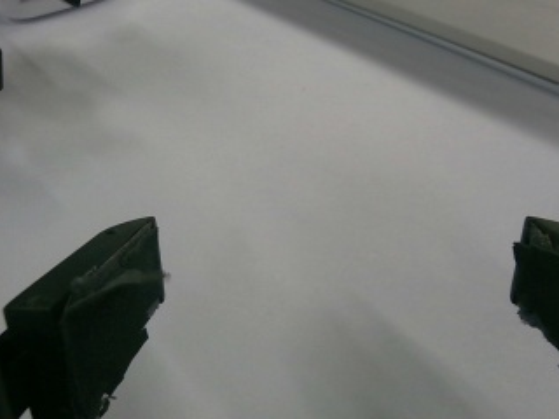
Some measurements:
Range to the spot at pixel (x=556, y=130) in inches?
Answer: 7.6
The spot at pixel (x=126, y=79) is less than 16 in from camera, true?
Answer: yes
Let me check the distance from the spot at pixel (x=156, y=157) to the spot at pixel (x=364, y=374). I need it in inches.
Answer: 5.8
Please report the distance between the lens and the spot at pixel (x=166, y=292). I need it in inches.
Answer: 6.2
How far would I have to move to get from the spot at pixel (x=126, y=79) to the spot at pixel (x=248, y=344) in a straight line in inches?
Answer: 7.8
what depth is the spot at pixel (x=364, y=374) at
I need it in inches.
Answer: 5.2
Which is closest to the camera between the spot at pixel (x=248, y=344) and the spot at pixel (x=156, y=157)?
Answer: spot at pixel (x=248, y=344)
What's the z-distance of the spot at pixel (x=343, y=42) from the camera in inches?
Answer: 10.4
